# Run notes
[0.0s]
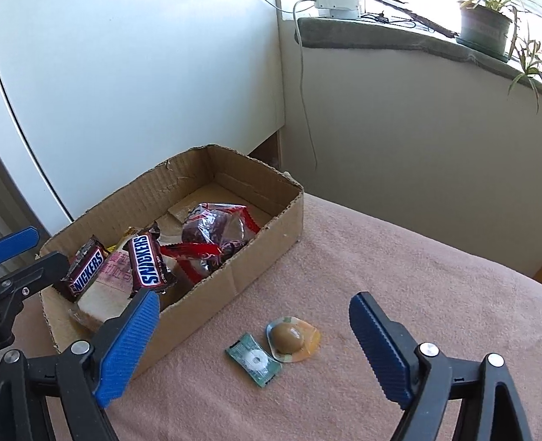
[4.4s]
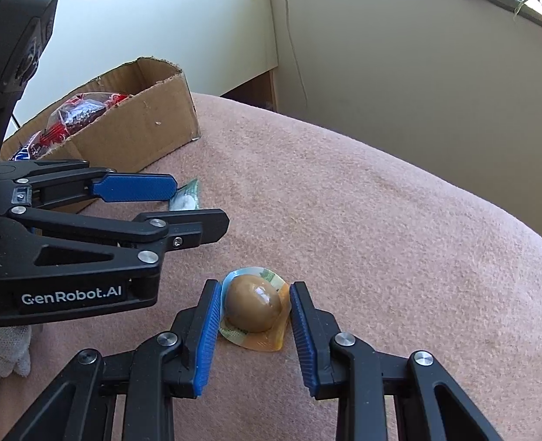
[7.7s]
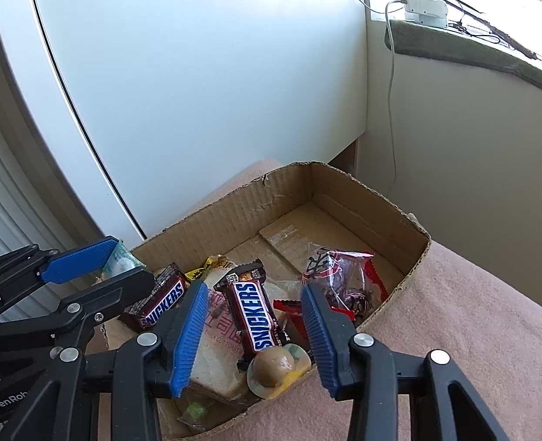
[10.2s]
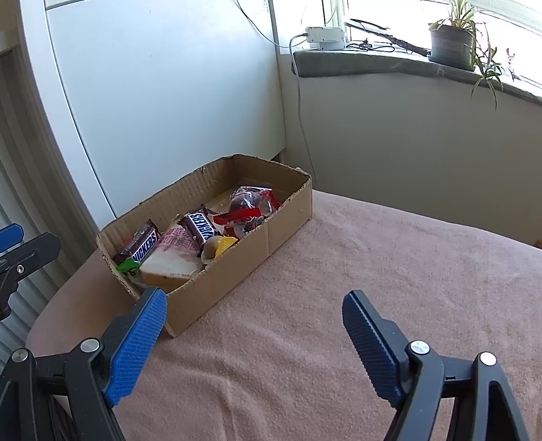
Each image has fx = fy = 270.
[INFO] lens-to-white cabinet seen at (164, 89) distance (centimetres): 42
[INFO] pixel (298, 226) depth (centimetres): 36
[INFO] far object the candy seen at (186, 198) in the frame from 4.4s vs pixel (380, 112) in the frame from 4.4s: pixel (380, 112) in the frame from 4.4s
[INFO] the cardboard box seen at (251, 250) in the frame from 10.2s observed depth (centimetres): 28
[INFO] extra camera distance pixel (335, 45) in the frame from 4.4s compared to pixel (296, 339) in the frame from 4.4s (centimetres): 40
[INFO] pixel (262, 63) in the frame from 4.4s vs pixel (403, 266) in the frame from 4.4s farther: pixel (262, 63) in the frame from 4.4s
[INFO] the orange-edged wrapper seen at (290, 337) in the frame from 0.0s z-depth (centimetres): 20
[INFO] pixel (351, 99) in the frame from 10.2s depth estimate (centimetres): 68
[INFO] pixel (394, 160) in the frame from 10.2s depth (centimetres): 71
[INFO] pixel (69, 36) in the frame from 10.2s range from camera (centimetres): 22
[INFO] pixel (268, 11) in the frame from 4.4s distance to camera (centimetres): 52
